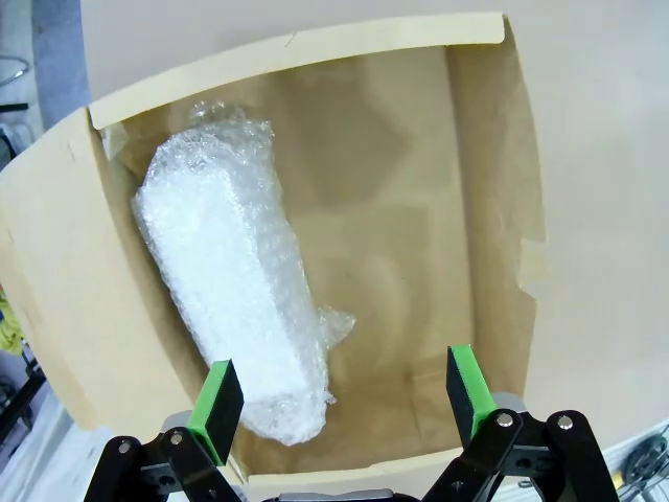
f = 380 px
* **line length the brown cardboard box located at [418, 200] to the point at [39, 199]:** 23 cm
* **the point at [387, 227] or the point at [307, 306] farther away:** The point at [387, 227]
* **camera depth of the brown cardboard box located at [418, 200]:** 23 cm
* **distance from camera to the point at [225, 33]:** 20 cm
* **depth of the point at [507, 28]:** 12 cm
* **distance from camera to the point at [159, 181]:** 15 cm
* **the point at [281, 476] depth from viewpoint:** 21 cm
